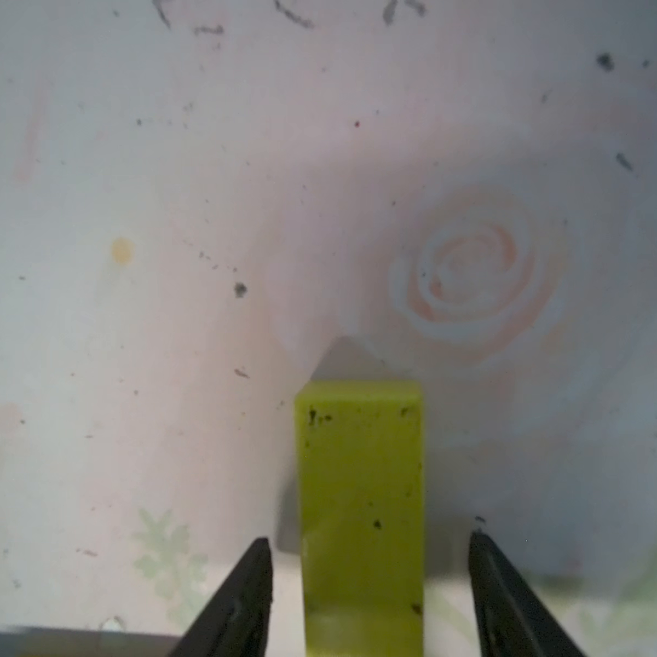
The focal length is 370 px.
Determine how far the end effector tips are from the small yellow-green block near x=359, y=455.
Something like 29 mm.
